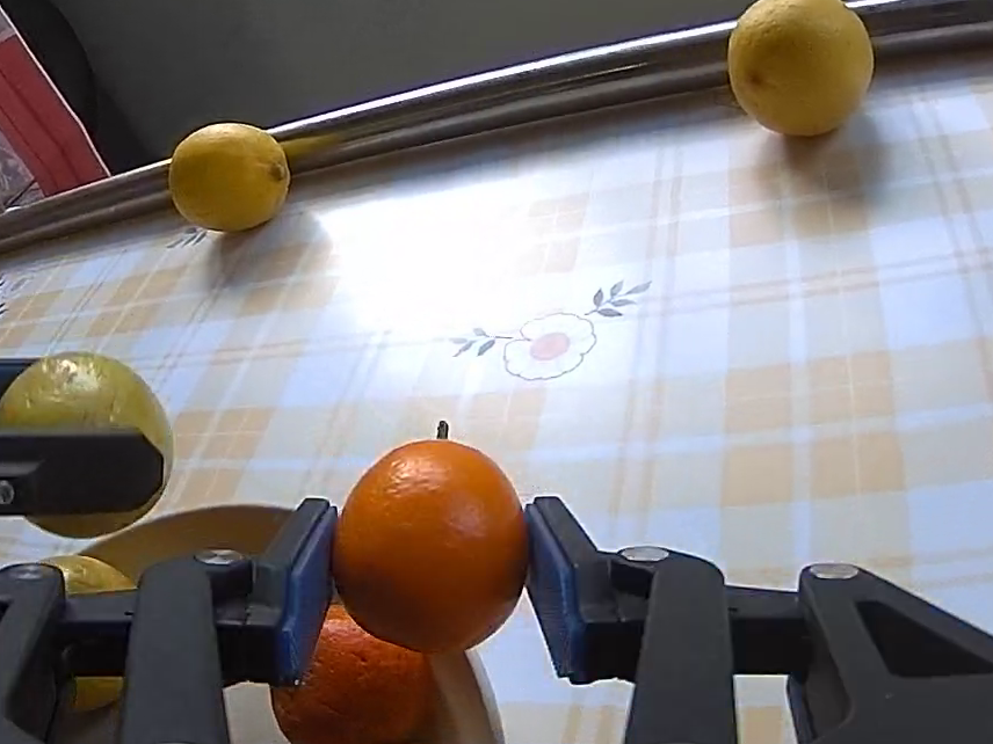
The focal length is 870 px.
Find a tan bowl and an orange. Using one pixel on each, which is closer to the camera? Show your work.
Tan bowl: at (465, 724), depth ≈ 16.9 cm
Orange: at (433, 531), depth ≈ 12.3 cm
Comparison: 12.3 < 16.9
Closer to the camera: orange
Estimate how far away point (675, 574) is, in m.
0.095
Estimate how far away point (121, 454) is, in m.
0.179
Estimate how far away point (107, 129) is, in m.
1.692
